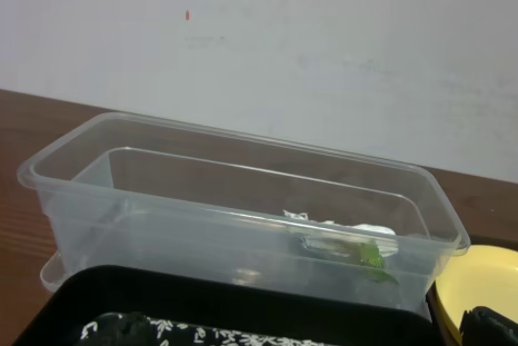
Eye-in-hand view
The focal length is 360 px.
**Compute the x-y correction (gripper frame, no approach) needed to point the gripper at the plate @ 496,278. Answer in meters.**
right 0.204, down 0.171

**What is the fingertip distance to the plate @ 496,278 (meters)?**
0.357

